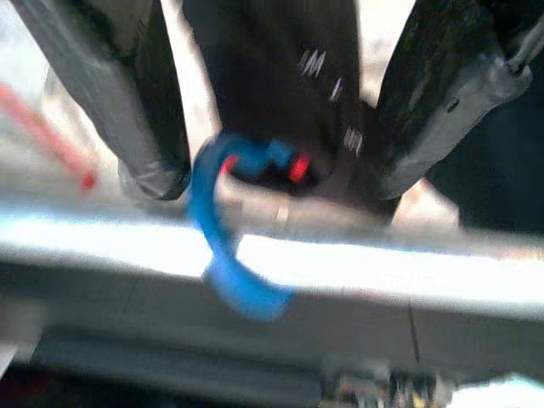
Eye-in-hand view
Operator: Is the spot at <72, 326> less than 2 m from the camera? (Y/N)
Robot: Y
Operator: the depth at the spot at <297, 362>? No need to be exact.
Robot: 0.85 m
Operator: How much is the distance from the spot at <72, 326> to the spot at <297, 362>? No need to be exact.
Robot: 0.60 m
